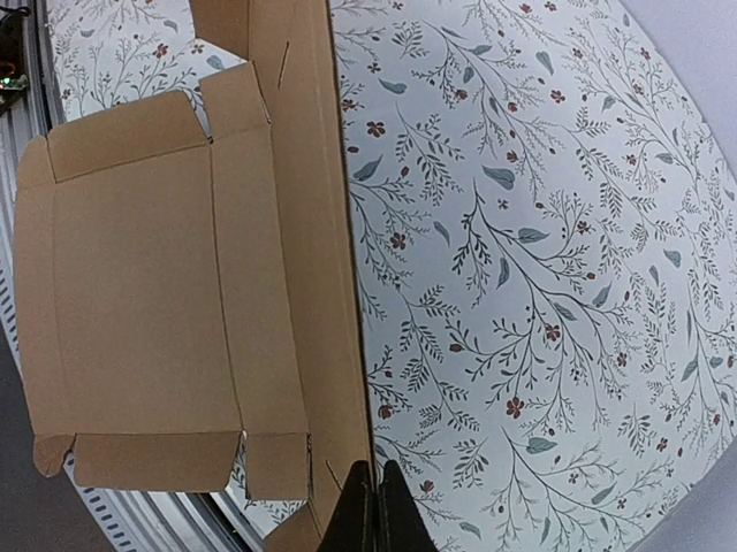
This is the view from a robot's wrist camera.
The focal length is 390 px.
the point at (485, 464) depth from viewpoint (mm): 313
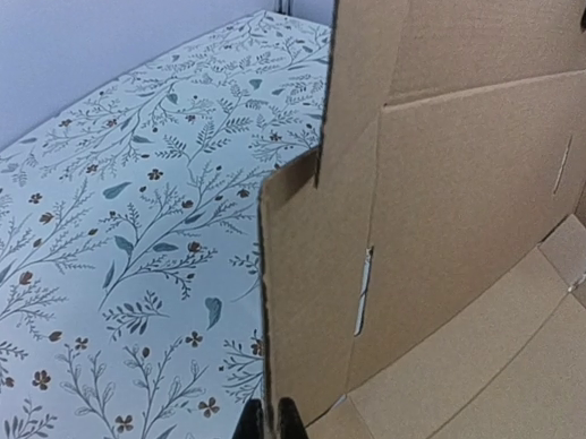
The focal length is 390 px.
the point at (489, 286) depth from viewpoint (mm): 304
